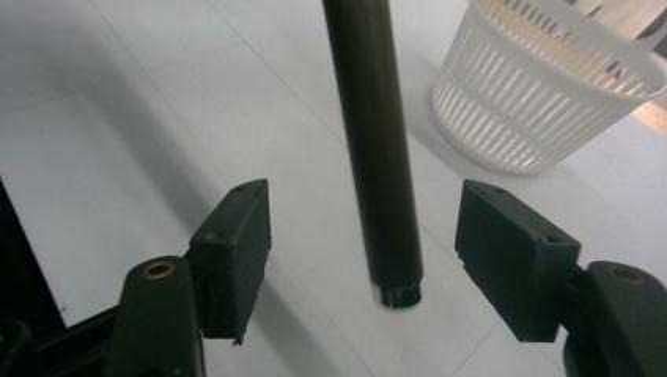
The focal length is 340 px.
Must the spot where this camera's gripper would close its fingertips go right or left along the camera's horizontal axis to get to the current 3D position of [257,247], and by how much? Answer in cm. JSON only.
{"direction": "left", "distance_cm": 2.8}

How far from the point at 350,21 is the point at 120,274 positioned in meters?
0.183

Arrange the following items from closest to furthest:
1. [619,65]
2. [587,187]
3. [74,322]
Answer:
[74,322]
[619,65]
[587,187]

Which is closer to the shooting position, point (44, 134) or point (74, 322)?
point (74, 322)

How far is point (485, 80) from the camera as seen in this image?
0.241 m

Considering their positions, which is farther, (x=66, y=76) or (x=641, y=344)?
(x=66, y=76)

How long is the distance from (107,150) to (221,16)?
17.7cm

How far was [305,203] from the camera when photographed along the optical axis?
23.3cm

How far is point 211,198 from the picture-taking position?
0.729 ft

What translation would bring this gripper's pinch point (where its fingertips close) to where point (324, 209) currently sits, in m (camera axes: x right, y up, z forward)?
(-0.014, -0.008, 0.121)

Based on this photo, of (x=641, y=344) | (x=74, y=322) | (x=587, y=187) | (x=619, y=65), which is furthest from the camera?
(x=587, y=187)

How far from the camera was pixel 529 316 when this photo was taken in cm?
7.4

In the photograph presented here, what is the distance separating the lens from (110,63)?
0.269 metres

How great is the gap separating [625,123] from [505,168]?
188 millimetres

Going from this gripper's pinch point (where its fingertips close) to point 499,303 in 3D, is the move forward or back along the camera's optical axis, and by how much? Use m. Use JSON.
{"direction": "back", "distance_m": 0.028}

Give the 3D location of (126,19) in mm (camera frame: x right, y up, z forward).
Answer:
(-182, 149, 299)

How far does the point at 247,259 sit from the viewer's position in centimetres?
8.0

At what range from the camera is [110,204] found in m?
0.207

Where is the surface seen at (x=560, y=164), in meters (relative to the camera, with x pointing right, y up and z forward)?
(0.202, 0.021, 0.301)

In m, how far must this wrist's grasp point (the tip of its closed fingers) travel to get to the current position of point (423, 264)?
0.131

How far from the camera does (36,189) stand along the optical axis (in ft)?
0.668

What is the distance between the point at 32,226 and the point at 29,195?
0.073 feet

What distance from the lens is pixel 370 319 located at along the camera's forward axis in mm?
199

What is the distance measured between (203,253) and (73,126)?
228 millimetres

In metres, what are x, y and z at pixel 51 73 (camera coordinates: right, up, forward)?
(-0.209, 0.086, 0.252)

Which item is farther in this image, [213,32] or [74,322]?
[213,32]

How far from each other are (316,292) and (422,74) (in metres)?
0.240
